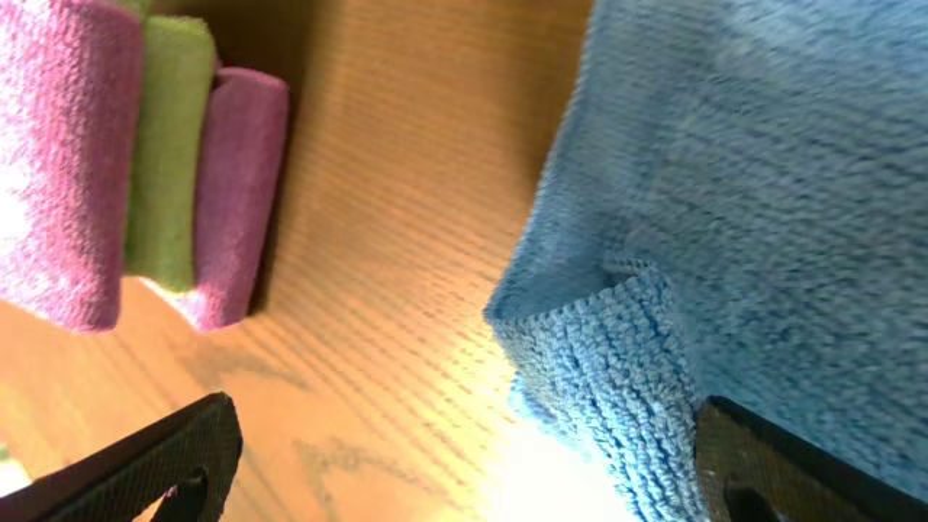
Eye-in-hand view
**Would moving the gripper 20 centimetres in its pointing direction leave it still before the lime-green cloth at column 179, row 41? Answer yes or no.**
no

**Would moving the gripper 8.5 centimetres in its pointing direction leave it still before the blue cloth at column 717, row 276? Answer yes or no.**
no

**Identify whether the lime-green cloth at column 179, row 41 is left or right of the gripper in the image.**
left

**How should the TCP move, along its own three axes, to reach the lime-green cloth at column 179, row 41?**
11.1 centimetres to the left, 7.3 centimetres up and 13.0 centimetres forward

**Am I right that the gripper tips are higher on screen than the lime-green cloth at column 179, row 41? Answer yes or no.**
no

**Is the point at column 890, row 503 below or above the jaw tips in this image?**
below

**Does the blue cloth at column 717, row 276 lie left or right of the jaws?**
right

